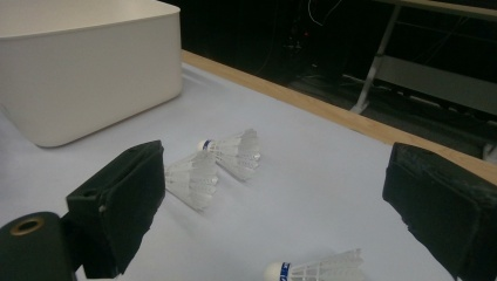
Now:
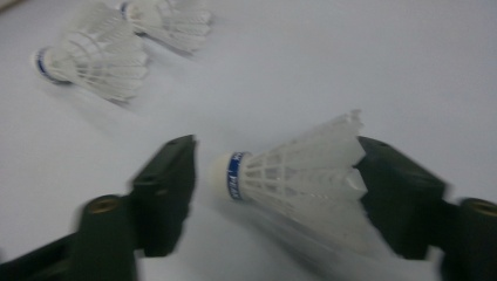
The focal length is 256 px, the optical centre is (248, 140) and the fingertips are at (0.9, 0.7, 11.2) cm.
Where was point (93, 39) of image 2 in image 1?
[189, 164]
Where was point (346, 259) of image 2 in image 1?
out of view
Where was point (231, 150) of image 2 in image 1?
[277, 258]
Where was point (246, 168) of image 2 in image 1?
[291, 274]
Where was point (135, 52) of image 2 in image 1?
[211, 175]
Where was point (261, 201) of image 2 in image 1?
out of view
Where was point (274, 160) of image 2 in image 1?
[311, 273]
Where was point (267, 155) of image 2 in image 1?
[306, 268]
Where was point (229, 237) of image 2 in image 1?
out of view
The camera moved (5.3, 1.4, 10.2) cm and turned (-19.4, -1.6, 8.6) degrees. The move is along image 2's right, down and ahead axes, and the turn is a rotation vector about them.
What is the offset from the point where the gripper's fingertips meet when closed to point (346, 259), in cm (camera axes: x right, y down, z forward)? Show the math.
Same point in image 1: out of view, so can't triangulate
Depth ~ 12.8 cm
Right of the camera = (x - centre x) * depth / focal length = (346 - 248) * 12.8 / 256 = 4.9 cm
Down from the camera = (y - centre y) * depth / focal length = (259 - 140) * 12.8 / 256 = 6.0 cm
From the fingertips = (right, down, depth) - fingertips = (4.9, 6.0, 12.8) - (0.9, 0.7, 11.2) = (4.0, 5.3, 1.6) cm
If I closed now, would that point be between the fingertips? no
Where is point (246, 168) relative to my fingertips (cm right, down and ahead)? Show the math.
Same point in image 1: (291, 274)
Lens distortion: small
Without the rotation = (291, 274) rotated by (19.4, 1.6, -8.6) degrees = (305, 170)
Disparity in x = 305 - 246 = 59 px
Pixels from centre = 305 - 248 = 57 px
Depth = (focal length * move right - pixels from centre * move ahead) / disparity = (256 * 5.3 - 57 * 10.2) / 59 = (1356.8 - 581.4) / 59 = 775.4 / 59 = 13.1 cm
Right of the camera = (x - centre x) * depth / focal length = (246 - 248) * 13.1 / 256 = -0.1 cm
Down from the camera = (y - centre y) * depth / focal length = (168 - 140) * 13.1 / 256 = 1.4 cm
From the fingertips = (right, down, depth) - fingertips = (-0.1, 1.4, 13.1) - (0.9, 0.7, 11.2) = (-1.0, 0.7, 1.9) cm
If I closed now, would that point be between the fingertips? no
